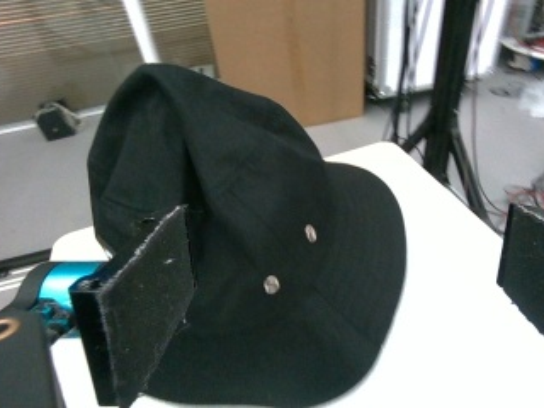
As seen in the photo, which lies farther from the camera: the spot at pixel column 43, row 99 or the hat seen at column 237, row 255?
I think the spot at pixel column 43, row 99.
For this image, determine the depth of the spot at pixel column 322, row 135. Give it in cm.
The spot at pixel column 322, row 135 sits about 197.6 centimetres away.
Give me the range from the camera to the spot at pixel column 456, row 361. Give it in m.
The camera is 0.334 metres from the spot at pixel column 456, row 361.
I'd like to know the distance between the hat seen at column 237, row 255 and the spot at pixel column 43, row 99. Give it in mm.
Looks like 2813 millimetres.
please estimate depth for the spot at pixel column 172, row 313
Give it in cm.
It's about 8.8 centimetres away.
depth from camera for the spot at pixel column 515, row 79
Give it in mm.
Looks like 2129 millimetres.
